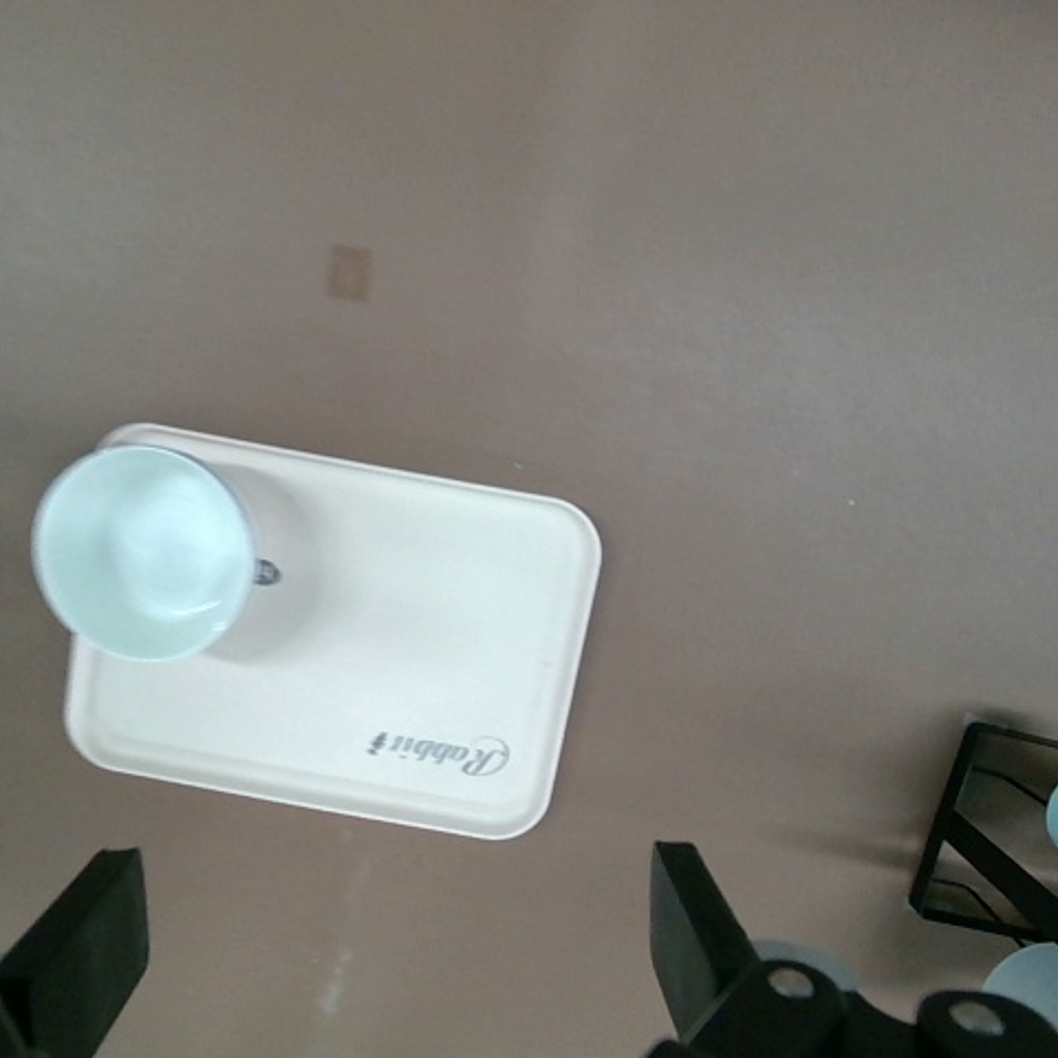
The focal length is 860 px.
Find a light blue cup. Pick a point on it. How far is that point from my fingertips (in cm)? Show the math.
Where the fingertips would meet: at (402, 861), depth ≈ 16.4 cm
Light blue cup: at (148, 567), depth ≈ 50.5 cm
Ahead = object depth − fingertip depth = 50.5 − 16.4 = 34.1 cm
Right of the fingertips ≈ -17.2 cm
Down from the fingertips ≈ -4.5 cm
Straight-line distance = √(ahead² + right² + down²) = √(34.1² + (-17.2)² + (-4.5)²) = 38.5 cm
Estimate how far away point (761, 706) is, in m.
0.530
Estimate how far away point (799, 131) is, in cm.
47.3
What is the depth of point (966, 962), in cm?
55.5
